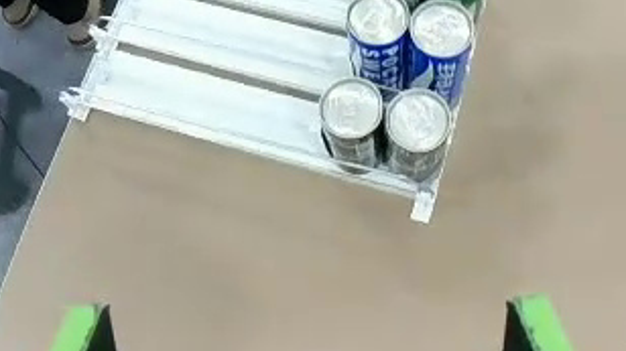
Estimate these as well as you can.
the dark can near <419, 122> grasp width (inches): 2
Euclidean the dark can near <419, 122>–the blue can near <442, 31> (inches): 3
